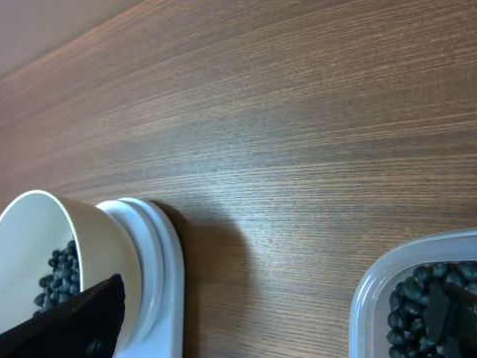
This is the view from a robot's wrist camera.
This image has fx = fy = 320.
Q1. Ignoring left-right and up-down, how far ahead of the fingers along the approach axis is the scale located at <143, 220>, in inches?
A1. Approx. 6.9 in.

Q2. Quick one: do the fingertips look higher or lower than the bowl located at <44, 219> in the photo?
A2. In the photo, the fingertips appear lower than the bowl located at <44, 219>.

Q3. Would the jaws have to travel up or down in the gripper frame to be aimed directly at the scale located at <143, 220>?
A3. It's down.

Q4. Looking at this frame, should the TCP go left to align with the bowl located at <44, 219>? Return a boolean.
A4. True

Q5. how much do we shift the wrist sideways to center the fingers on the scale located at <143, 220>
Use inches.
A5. 4.9 in left, approximately.

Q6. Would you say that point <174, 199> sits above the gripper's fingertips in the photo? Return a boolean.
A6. True.

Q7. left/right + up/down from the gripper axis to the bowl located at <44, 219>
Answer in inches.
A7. It's 8.9 in left and 3.5 in down.

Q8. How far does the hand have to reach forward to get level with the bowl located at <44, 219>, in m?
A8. Something like 0.185 m.

